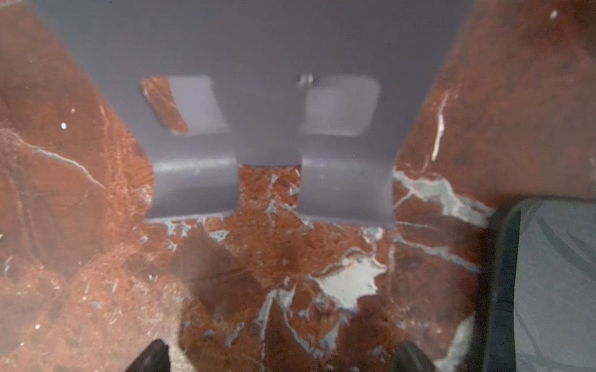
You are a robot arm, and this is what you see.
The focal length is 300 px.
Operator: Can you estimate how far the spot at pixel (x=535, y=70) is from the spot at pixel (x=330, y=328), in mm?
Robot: Best guess: 100 millimeters.
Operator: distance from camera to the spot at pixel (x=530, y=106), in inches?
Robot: It's about 3.8 inches away.
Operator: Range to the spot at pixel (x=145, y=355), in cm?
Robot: 8.2 centimeters, roughly.
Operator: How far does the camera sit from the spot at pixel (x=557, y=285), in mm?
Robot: 92 millimeters or so.
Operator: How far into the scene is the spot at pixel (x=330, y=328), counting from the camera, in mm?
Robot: That's 100 millimeters.
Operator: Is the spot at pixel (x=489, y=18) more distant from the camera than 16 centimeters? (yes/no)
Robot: no
